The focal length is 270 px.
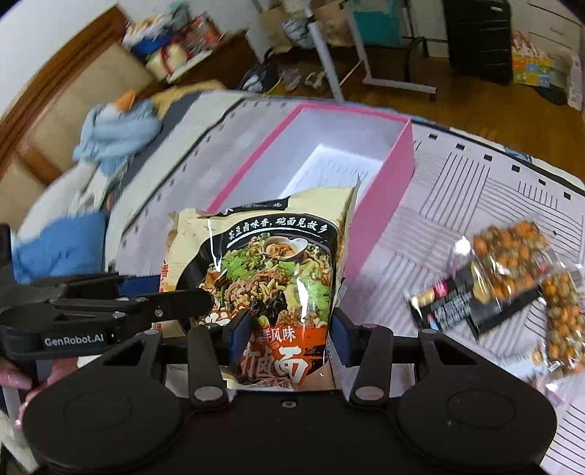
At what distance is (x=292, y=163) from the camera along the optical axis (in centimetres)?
47.5

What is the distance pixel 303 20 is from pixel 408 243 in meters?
1.58

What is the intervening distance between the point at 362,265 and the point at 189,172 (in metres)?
0.51

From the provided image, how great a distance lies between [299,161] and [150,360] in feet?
1.53

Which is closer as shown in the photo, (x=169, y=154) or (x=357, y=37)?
(x=169, y=154)

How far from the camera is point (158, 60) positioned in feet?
3.07

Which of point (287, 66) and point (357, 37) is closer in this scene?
point (357, 37)

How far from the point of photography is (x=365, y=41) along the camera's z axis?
1.03 metres

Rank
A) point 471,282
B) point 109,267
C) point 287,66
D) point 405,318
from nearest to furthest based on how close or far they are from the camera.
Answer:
point 471,282
point 405,318
point 109,267
point 287,66

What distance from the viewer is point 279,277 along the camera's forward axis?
0.459 feet

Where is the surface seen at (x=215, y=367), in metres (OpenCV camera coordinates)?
(-0.020, 0.031, 0.069)

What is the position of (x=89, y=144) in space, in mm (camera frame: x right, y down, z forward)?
(-734, -404, 754)

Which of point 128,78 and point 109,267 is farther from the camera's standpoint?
point 128,78

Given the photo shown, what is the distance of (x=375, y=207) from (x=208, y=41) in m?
1.26

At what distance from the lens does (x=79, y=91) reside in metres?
0.79

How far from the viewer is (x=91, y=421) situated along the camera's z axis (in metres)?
0.04

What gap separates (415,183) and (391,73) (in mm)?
1166

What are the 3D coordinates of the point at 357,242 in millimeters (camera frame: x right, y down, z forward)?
(80, -13, 307)

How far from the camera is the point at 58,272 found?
1.764 ft

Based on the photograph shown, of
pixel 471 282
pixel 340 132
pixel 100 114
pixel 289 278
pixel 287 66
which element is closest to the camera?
pixel 289 278

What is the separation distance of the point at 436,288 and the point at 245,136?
1.790ft

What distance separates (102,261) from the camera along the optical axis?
25.84 inches

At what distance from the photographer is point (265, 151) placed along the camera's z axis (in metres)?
0.42
